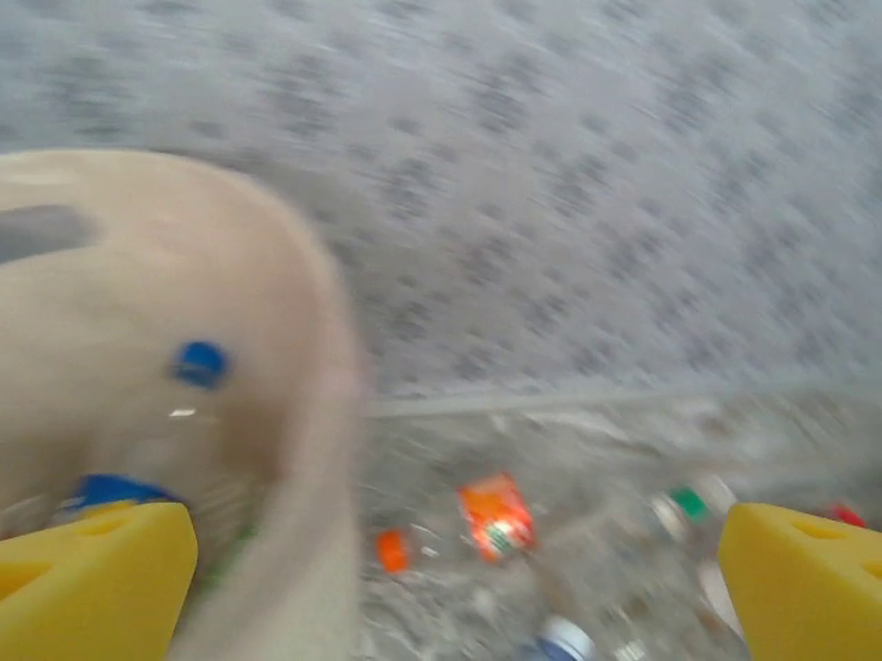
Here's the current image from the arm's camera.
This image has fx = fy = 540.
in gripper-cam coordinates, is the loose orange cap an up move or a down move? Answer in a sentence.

From the wrist cam's viewpoint, getting the tool on the loose orange cap means going down.

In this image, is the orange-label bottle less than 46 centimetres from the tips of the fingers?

Yep.

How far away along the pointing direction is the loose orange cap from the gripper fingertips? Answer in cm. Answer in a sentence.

The gripper's remaining advance to be level with the loose orange cap is 22.4 centimetres.

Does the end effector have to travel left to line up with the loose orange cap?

Yep.

